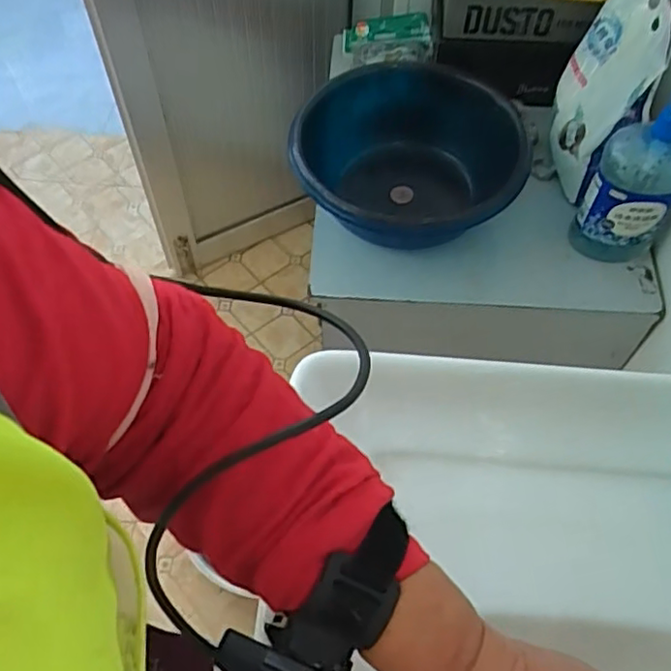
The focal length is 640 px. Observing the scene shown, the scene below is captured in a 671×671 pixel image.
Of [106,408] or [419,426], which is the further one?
[419,426]

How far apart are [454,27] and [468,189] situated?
11.10 inches

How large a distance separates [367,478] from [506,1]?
3.109ft

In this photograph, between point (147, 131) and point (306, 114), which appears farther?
point (147, 131)

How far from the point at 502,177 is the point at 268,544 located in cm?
75.1

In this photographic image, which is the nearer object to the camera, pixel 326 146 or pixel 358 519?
pixel 358 519

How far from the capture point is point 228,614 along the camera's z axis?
116.7 centimetres

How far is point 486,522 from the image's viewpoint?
0.426m

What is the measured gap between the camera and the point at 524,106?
3.655 ft

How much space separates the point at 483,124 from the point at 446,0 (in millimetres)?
277

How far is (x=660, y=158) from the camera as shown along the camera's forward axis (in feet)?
2.640

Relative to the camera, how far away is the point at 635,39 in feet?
2.937

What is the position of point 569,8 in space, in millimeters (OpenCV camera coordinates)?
(370, -517, 1007)

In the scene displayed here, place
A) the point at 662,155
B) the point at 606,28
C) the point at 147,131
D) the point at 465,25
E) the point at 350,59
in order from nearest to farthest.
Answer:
the point at 662,155
the point at 606,28
the point at 465,25
the point at 350,59
the point at 147,131

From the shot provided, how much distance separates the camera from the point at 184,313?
281mm

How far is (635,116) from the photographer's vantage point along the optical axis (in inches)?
34.58

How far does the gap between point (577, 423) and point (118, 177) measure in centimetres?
161.9

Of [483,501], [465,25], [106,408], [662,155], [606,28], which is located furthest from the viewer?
[465,25]

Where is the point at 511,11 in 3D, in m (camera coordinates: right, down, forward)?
(0.280, -0.515, 1.014)

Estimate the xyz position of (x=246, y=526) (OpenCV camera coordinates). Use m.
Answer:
(-0.039, 0.084, 0.282)

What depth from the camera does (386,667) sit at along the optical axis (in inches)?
11.13

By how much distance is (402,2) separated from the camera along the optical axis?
5.150 feet

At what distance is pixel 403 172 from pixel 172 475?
0.853 meters
